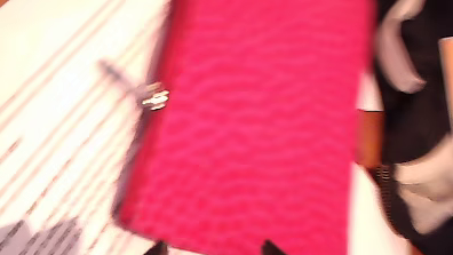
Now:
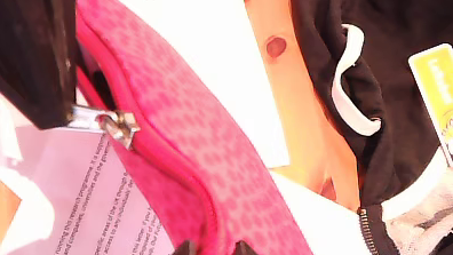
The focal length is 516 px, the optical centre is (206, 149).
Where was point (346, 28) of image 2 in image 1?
out of view
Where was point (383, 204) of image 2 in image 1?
[401, 167]
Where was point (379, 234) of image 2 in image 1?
[394, 193]
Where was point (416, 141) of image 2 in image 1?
[436, 122]
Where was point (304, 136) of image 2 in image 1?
hidden
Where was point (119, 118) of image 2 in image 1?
moved
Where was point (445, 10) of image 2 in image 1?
out of view
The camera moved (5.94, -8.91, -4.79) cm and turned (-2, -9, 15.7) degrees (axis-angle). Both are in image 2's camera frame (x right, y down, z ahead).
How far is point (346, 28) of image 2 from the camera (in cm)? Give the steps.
In image 1: out of view, so can't triangulate
Estimated depth ≈ 41.8 cm
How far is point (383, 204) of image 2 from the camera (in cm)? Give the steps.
In image 1: (401, 167)
Lens distortion: small
Corrected for the turn = (401, 167) rotated by (2, 9, -15.7) degrees = (494, 81)
Parallax in y = 81 − 204 = -123 px
Pixels from centre = 81 − 149 = -68 px
Depth = (focal length × move down − pixels from centre × move ahead) / parallax = (516 × (-8.91) − (-68) × (-4.79)) / (-123) = (-4597.56 − 325.72) / (-123) = -4923.28 / (-123) = 40.0 cm
